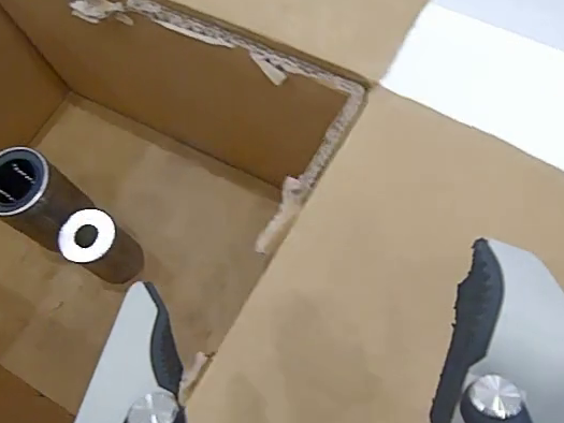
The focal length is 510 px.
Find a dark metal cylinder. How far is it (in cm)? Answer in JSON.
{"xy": [19, 186], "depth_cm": 35.2}
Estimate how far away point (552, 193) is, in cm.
20.7
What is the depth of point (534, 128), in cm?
39.3
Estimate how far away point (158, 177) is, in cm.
40.2
